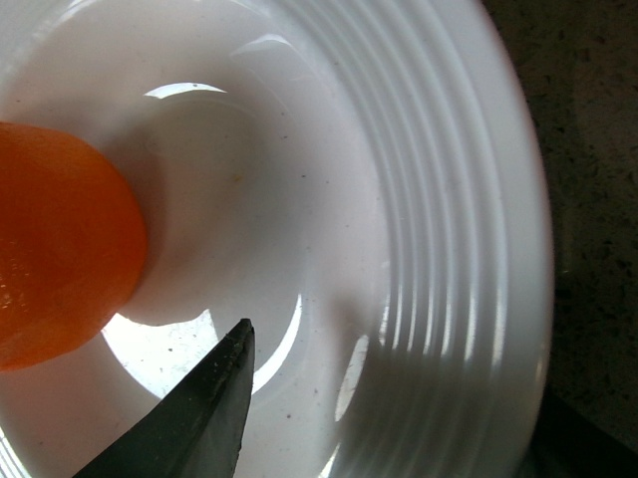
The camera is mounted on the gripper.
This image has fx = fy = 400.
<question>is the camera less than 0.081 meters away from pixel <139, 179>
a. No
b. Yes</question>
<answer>a.</answer>
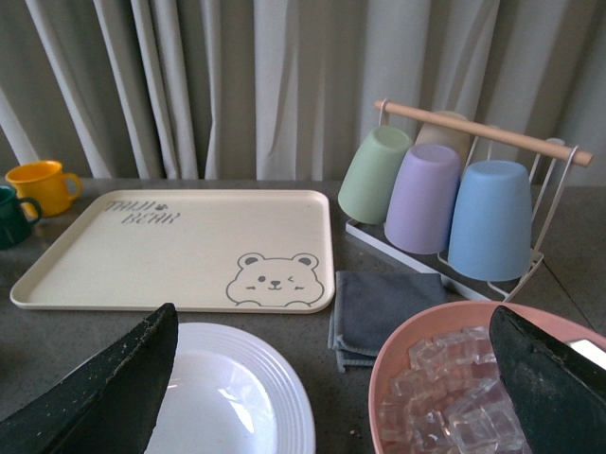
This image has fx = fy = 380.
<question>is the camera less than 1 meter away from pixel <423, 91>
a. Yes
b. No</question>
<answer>a.</answer>
